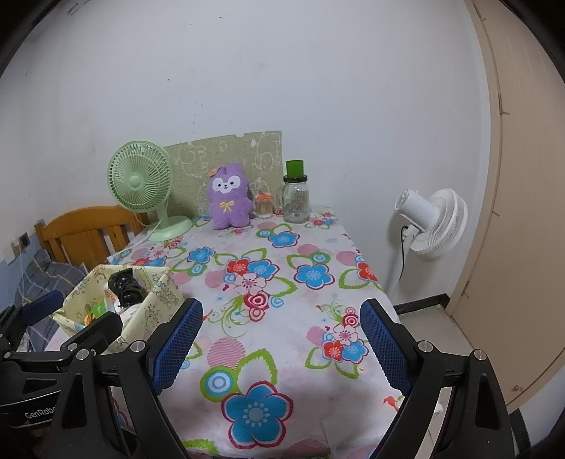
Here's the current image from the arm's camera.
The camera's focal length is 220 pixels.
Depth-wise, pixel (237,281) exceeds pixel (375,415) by 25.4 cm.
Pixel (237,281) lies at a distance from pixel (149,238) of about 40.8 cm.
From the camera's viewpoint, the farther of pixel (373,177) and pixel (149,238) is pixel (373,177).
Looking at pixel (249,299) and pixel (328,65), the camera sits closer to pixel (249,299).
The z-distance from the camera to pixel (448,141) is 66.1 cm.
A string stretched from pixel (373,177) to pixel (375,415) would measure 76.2 cm.
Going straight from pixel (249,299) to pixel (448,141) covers 99.2 cm.
